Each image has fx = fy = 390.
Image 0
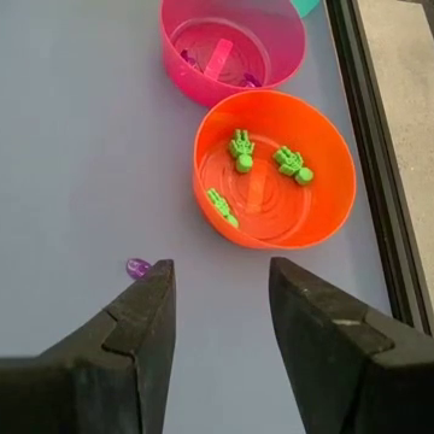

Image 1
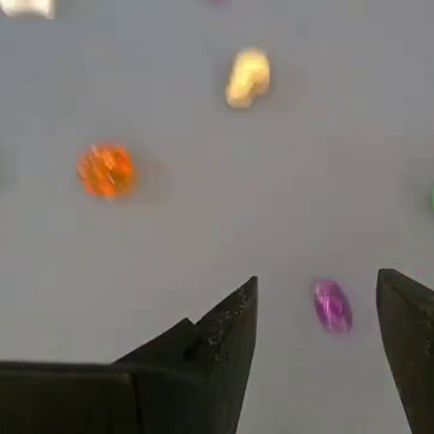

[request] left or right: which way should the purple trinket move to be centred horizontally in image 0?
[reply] right
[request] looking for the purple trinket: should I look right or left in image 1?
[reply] right
